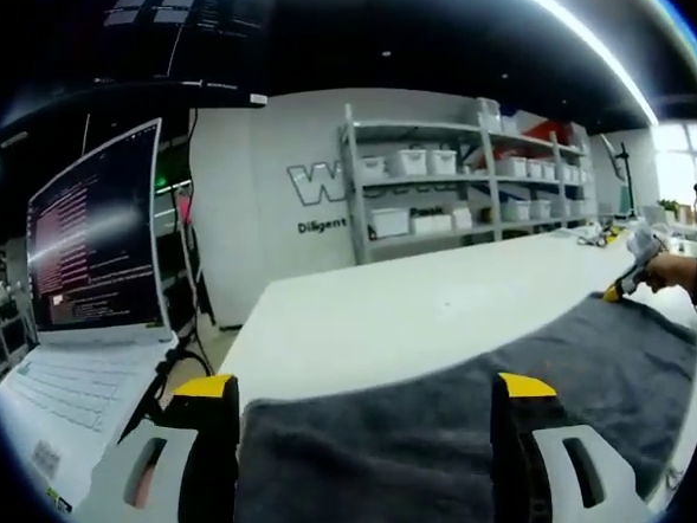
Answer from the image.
Depth ordering question: the white table seen at (418,309) in front of the dark grey towel seen at (476,399) relative to the camera? Answer: no
Which would the camera see as farther away: the surface at (481,369) or the surface at (333,465)? Answer: The surface at (481,369), it's more distant.
In this picture, how far from the camera is the surface at (250,230)? Answer: Maybe 2.36 m.
the depth at the surface at (317,262)? Answer: The camera is 2.70 m from the surface at (317,262).
Checking: how far is the surface at (375,232) from my camera right now? Answer: About 2.42 m.
distance camera the surface at (507,126) Answer: The surface at (507,126) sits about 2.30 m away.
